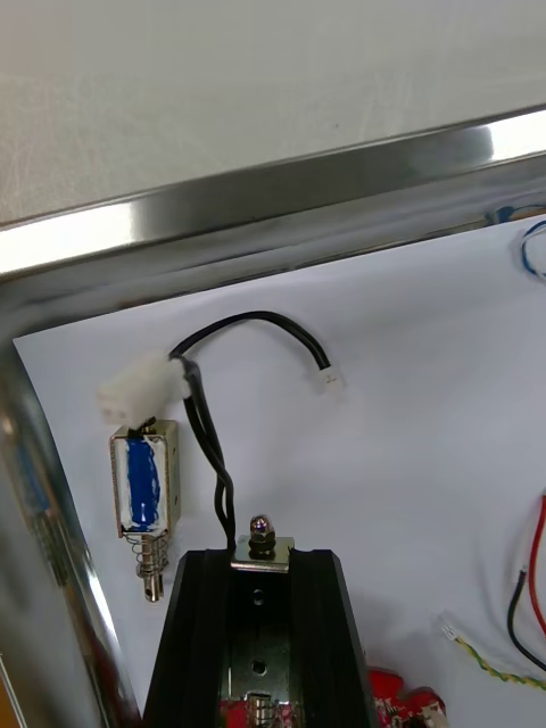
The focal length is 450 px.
Is a metal tray visible? Yes or no?
Answer:
yes
If I'm looking through this camera, how far away is the surface at (529, 102)? In m, please.
Answer:
0.13m.
